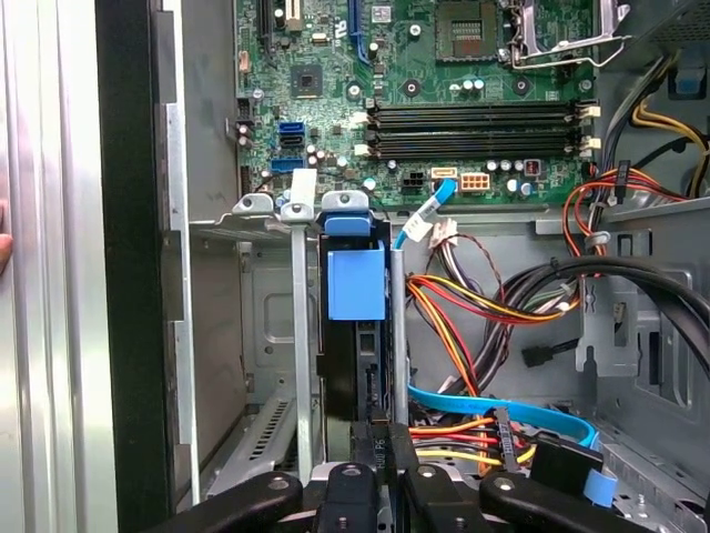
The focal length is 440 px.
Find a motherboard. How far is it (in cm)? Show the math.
Pixel: (395, 97)
Opposite edges: (237, 104), (582, 104)
Size in pixels = 582 − 237 = 345 px
Actual size ≈ 22.8 cm
Distance = focal length × actual size / size in pixels = 440 × 22.8 / 345 = 29.1 cm
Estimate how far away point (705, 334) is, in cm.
19.4
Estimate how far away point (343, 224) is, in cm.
15.8
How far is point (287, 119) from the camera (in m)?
0.301
